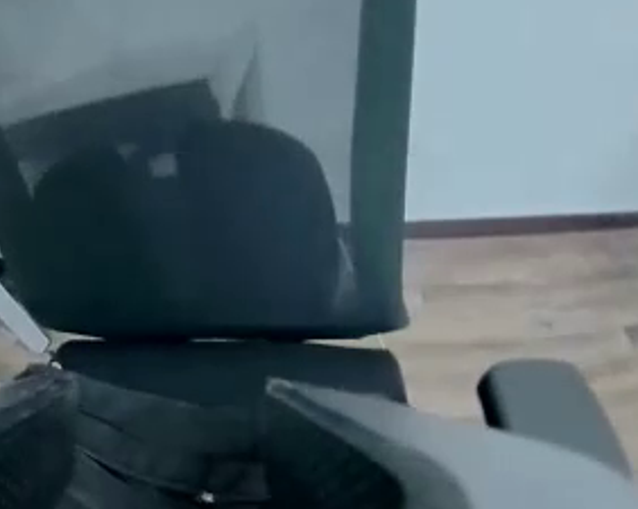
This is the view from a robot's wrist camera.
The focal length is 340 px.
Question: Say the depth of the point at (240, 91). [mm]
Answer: 265 mm

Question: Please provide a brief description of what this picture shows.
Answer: The picture shows a dark office chair with a mesh backrest and an armrest, standing on a wood-look floor near a pale wall, with dark and grey shapes in the foreground.

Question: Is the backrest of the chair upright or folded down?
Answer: The backrest is upright.

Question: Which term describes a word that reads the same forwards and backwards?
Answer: A palindrome

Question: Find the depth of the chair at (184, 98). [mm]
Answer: 259 mm

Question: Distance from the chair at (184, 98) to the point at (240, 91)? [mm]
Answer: 50 mm

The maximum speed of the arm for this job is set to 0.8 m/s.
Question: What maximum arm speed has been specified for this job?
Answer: 0.8 m/s

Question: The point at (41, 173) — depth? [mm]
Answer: 257 mm

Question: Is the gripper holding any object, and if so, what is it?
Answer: No object can clearly be seen held in the gripper.

